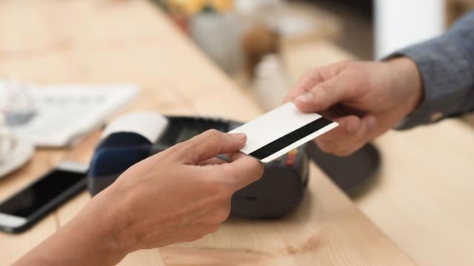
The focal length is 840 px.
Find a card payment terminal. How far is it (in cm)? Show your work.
Position in the image: (181, 128)
Edges: (101, 137), (304, 188)
Apparent span = √((304 - 101)² + (188 - 137)²) = 209 px
True span ≈ 19.6 cm
Distance = focal length × true span / apparent span = 840 × 19.6 / 209 = 78.8 cm
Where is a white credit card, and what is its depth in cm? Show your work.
Position in the image: (281, 131)
Edges: (229, 132), (335, 122)
Apparent span = √((335 - 229)² + (132 - 122)²) = 106 px
True span ≈ 9.5 cm
Distance = focal length × true span / apparent span = 840 × 9.5 / 106 = 75.3 cm
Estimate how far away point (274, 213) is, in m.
0.777
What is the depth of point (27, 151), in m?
0.928
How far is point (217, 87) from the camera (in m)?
1.130
